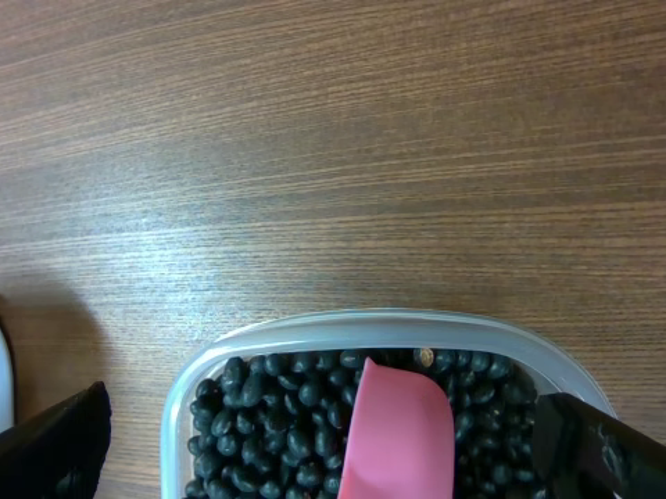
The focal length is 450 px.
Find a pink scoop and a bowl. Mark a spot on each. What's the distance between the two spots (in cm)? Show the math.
Pink scoop: pixel (398, 451), depth ≈ 14.2 cm
Bowl: pixel (386, 327), depth ≈ 15.4 cm
Gap across the image ≈ 3.7 cm
Depth gap = 15.4 - 14.2 = 1.2 cm
Straight-line distance = sqrt(gap across the image^2 + depth gap^2) = sqrt(3.7^2 + 1.2^2) = 3.9 cm
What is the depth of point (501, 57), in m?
0.217
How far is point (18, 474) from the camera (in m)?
0.067
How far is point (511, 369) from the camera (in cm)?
17.7
